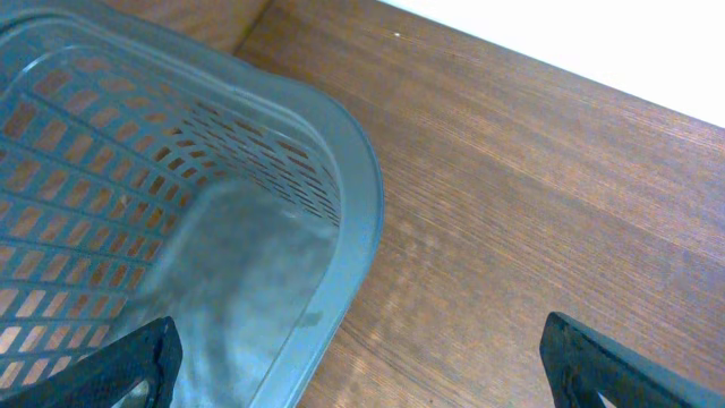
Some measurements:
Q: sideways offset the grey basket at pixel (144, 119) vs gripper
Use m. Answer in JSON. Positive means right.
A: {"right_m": -0.209}
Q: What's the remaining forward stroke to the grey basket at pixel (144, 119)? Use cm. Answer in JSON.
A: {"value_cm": 27.6}
